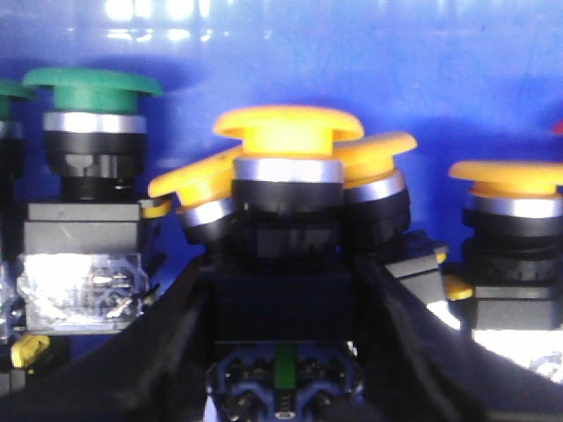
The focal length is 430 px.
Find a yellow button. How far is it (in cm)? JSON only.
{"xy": [273, 131], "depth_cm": 10.2}
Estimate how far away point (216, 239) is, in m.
0.126
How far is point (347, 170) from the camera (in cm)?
12.8
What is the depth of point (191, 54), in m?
0.152
